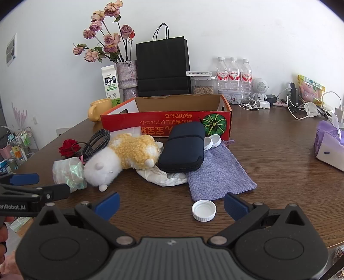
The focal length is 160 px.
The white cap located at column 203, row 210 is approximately 31 mm in width.
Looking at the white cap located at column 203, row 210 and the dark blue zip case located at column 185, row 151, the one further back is the dark blue zip case.
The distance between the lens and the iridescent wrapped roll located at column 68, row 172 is 214 mm.
